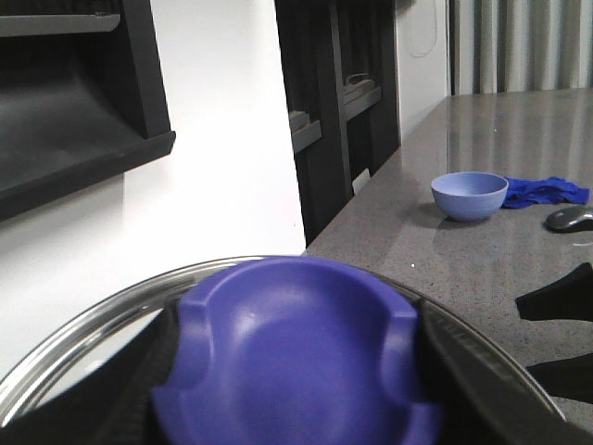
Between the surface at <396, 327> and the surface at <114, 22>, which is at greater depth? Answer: The surface at <114, 22> is farther.
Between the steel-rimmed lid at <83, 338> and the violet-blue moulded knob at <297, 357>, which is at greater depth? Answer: The steel-rimmed lid is farther.
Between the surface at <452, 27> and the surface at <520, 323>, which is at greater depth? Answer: The surface at <452, 27> is farther.
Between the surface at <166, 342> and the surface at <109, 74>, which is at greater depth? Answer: The surface at <109, 74> is farther.
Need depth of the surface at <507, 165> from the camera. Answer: 125 cm, roughly.
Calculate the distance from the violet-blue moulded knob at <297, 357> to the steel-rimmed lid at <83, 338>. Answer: ~10 cm
